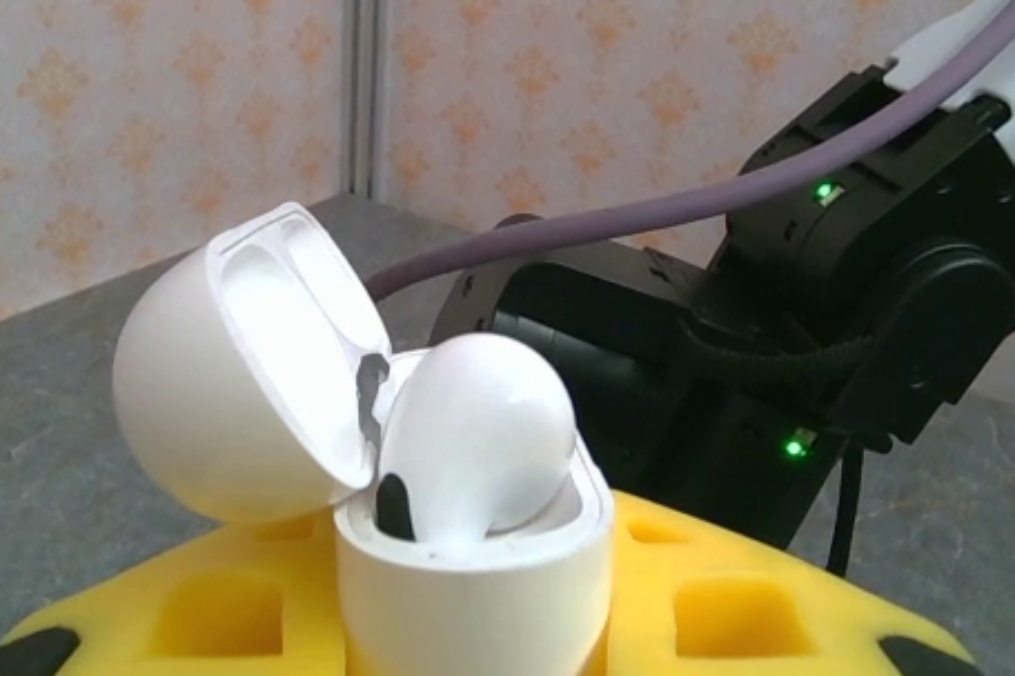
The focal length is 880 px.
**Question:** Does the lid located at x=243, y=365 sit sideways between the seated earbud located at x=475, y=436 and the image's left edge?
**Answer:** yes

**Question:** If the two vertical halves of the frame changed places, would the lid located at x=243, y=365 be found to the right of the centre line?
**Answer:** yes

